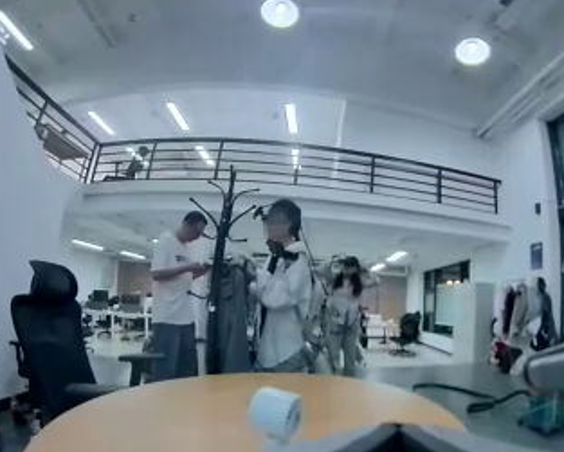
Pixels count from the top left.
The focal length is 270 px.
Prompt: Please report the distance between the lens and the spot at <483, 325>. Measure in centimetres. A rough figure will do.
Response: approx. 354 centimetres

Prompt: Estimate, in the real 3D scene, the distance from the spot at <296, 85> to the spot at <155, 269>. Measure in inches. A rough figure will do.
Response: approx. 146 inches

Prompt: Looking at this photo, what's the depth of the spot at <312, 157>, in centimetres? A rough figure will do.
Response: approx. 432 centimetres

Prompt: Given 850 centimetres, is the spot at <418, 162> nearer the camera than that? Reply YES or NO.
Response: YES

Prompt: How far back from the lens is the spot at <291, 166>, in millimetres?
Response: approx. 4352 millimetres

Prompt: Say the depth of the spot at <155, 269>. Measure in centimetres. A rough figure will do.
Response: approx. 209 centimetres

